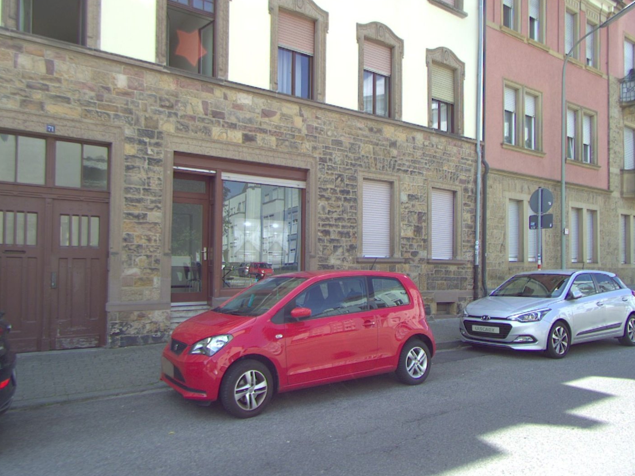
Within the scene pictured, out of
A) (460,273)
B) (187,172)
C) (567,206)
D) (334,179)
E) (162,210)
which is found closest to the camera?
(162,210)

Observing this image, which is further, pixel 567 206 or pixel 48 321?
pixel 567 206

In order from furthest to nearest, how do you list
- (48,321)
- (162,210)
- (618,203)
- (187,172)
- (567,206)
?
(618,203) → (567,206) → (187,172) → (162,210) → (48,321)

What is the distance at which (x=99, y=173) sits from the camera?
28.7 ft

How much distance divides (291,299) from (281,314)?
0.74ft

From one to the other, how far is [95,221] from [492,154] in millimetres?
10993

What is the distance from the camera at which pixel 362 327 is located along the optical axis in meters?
5.35

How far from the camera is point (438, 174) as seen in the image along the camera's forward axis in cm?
1208

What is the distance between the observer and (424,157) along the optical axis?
11.8 m

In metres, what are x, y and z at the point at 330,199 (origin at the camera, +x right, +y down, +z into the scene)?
(0.28, -0.83, 10.07)

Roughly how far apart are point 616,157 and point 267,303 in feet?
59.3

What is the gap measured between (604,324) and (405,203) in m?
4.83

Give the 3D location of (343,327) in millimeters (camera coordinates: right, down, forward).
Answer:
(290, 992, 5154)

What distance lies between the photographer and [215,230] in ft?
28.3

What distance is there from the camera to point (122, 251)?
752cm

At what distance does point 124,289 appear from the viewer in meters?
7.49

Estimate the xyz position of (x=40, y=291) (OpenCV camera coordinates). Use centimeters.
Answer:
(-446, 83, 695)

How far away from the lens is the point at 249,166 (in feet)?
29.9

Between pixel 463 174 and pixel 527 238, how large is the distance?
377 centimetres

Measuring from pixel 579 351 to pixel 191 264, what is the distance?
8284mm

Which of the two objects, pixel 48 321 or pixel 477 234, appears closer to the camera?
pixel 48 321

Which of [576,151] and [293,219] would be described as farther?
[576,151]

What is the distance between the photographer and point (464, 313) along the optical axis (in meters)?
8.36
